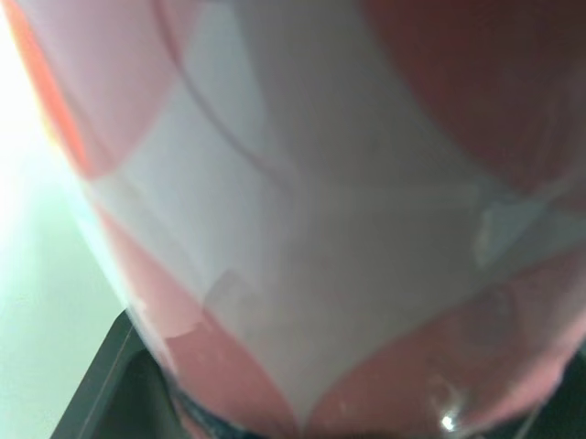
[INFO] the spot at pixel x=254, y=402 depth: 8.1 cm
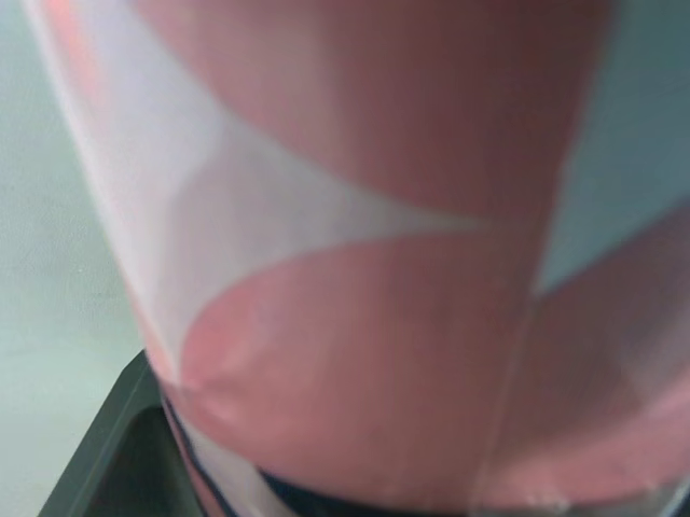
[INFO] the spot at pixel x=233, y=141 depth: 13.2 cm
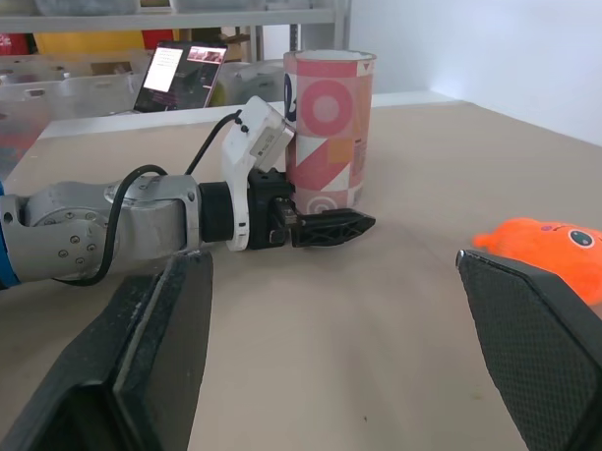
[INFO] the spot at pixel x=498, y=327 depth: 8.3 cm
